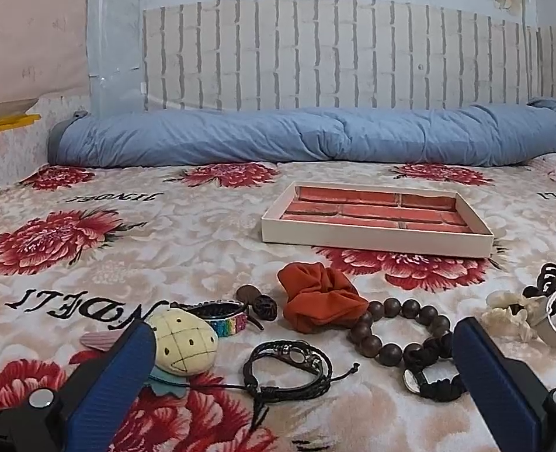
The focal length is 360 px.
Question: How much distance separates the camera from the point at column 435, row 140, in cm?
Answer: 102.3 cm

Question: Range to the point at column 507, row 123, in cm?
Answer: 99.8 cm

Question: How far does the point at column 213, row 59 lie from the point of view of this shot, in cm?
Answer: 136.4 cm

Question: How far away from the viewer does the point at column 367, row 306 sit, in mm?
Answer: 305 mm

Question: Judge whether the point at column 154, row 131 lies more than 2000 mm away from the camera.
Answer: no

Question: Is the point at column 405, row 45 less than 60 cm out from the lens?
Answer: no

